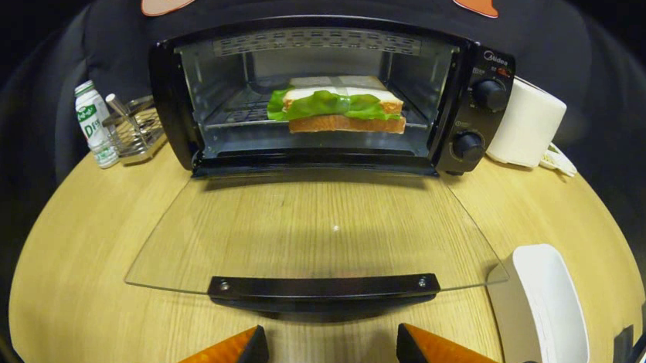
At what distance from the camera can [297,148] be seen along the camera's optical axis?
0.802ft

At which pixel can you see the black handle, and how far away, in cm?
[324,289], 12.4 cm

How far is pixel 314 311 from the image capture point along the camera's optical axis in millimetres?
122

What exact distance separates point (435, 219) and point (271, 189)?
166 mm

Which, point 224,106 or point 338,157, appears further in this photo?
point 224,106

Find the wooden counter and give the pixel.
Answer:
(80, 304)

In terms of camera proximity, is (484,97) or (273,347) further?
(484,97)

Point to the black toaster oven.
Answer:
(328, 96)

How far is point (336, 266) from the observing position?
182mm

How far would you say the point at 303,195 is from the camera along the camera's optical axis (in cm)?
24.5

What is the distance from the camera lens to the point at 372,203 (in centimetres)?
24.1

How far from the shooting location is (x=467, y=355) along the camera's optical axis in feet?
0.248

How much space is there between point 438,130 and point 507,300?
0.606 feet

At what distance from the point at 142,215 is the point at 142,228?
2.3cm

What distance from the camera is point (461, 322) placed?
143mm

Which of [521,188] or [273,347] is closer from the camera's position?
[273,347]

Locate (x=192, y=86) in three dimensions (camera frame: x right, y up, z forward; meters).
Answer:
(-0.120, 0.110, 0.202)

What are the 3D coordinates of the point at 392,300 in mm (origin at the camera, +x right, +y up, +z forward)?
(40, -76, 124)

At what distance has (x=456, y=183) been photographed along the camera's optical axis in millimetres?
280

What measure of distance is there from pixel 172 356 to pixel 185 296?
0.183ft
